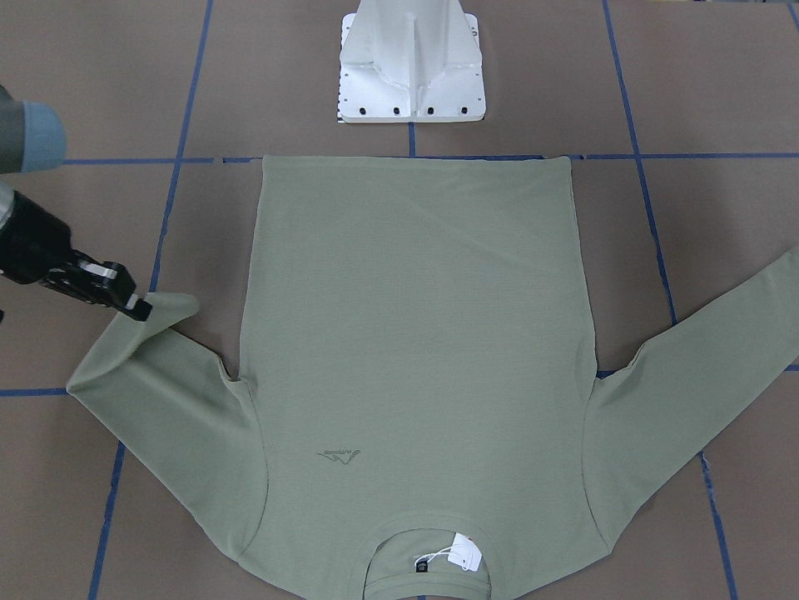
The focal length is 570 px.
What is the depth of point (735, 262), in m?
0.941
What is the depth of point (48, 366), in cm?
81.5
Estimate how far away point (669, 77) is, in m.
1.115
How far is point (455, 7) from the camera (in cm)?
95.4
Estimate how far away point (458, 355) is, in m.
0.848
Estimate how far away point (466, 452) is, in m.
0.790
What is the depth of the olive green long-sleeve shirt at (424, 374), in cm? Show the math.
Opposite edges: (251, 365), (598, 384)
Physical span ~ 50.1 cm
Span in the image = sqrt((598 - 251)**2 + (384 - 365)**2) = 348 px
Depth = focal length * physical span / span in the image = 570 * 50.1 / 348 = 82.1 cm
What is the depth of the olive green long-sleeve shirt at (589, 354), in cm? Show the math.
Opposite edges: (573, 157), (605, 550)
Physical span ~ 62.9 cm
Span in the image = sqrt((605 - 573)**2 + (550 - 157)**2) = 394 px
Depth = focal length * physical span / span in the image = 570 * 62.9 / 394 = 91.0 cm
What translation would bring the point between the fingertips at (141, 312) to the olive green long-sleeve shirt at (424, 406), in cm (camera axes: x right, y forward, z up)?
33.4, 12.1, -13.4
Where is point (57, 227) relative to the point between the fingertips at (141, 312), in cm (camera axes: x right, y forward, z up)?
-2.1, -11.4, 8.6
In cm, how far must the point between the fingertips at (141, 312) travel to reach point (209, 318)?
16.9
